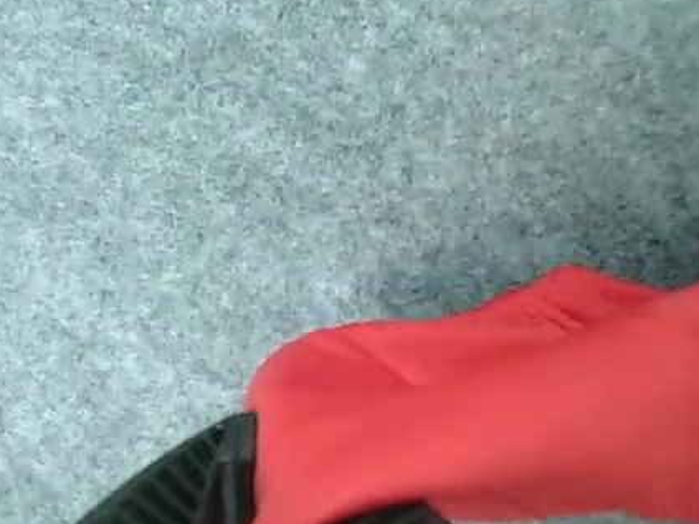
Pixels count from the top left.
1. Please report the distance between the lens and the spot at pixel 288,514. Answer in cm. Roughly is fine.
11 centimetres
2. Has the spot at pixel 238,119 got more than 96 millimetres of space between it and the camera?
yep
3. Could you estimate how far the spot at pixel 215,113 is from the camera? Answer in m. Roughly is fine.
0.20 metres
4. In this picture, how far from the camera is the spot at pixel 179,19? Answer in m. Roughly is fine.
0.20 metres
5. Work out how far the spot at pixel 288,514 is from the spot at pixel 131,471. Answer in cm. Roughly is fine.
11 centimetres
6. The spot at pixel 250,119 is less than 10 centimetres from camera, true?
nope
